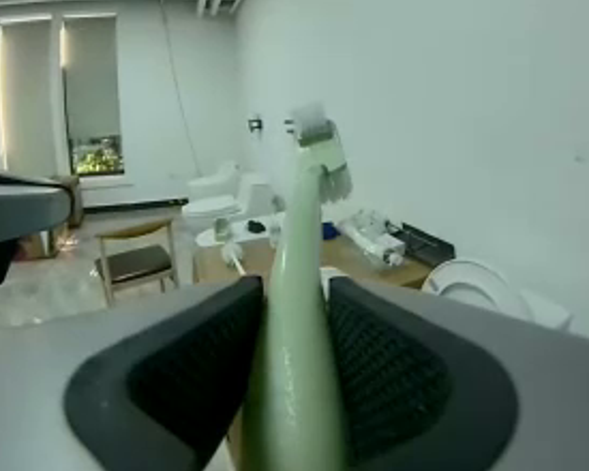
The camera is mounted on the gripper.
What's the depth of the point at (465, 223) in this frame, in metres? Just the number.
1.02

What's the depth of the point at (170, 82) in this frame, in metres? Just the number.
3.64

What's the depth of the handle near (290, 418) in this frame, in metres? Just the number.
0.09

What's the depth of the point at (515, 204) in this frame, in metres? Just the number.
0.82

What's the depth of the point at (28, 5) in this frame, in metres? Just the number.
2.84

